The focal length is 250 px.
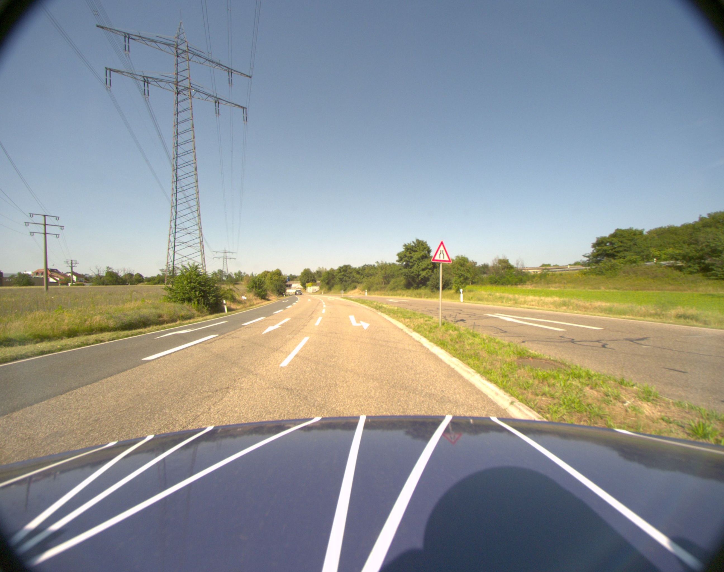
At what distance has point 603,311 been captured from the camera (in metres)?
13.2

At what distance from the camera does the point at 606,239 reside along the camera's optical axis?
234ft

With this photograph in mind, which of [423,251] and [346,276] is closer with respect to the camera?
[423,251]

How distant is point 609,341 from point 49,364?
14.7 metres

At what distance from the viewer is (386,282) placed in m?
54.3

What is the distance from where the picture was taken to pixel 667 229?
6330 centimetres

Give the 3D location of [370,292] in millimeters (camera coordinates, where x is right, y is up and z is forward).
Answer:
(1596, -761, 57018)

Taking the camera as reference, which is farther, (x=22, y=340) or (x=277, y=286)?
(x=277, y=286)

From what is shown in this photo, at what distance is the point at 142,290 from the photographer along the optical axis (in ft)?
103

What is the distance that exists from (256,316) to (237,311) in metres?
5.23

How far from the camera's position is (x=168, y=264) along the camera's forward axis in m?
47.2

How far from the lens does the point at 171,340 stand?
9151 mm

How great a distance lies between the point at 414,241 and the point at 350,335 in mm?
33209

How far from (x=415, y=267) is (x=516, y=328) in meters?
30.1

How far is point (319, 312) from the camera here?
18602mm

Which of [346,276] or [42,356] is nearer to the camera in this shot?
[42,356]

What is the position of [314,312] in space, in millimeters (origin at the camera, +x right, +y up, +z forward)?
(-3497, -1716, 18144)

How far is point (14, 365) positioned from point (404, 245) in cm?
3933

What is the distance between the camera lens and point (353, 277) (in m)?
75.9

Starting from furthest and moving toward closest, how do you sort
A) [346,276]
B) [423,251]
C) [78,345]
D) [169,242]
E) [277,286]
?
[346,276]
[277,286]
[169,242]
[423,251]
[78,345]

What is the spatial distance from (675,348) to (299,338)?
1004cm

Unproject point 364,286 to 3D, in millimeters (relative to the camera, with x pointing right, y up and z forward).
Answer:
(332, 443, 63842)

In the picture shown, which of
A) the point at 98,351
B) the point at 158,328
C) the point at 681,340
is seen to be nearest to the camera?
the point at 681,340
